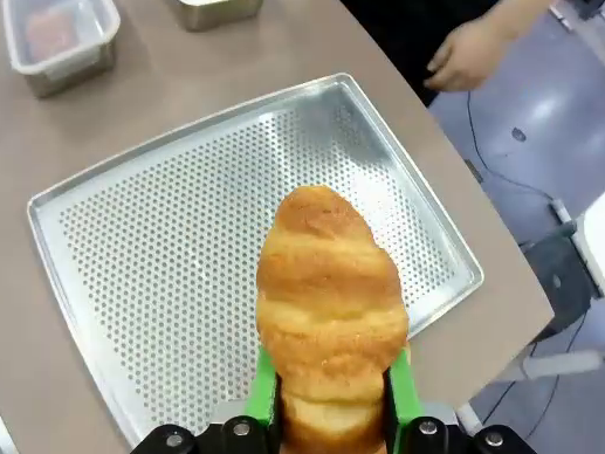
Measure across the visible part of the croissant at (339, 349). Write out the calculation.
Real size ≈ 4.1 cm
Opposite edges: (271, 358), (405, 341)
Size in pixels = √((405 - 271)² + (358 - 341)²) = 135 px
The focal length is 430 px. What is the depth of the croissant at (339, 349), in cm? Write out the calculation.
Depth = focal length × real size / size in pixels = 430 × 4.1 / 135 = 13.1 cm
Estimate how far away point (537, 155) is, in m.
1.871
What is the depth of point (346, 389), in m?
0.119
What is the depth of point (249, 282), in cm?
39.8
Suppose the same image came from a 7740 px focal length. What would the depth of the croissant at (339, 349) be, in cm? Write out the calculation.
Depth = focal length × real size / size in pixels = 7740 × 4.1 / 135 = 235.1 cm
